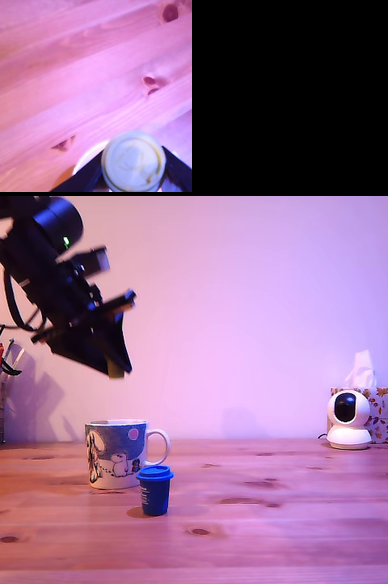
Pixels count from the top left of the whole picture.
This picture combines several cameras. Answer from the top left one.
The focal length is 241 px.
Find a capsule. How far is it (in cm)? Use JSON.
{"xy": [134, 165], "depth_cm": 10.6}
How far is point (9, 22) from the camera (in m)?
0.354
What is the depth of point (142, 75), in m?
0.342
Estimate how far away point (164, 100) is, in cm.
32.8
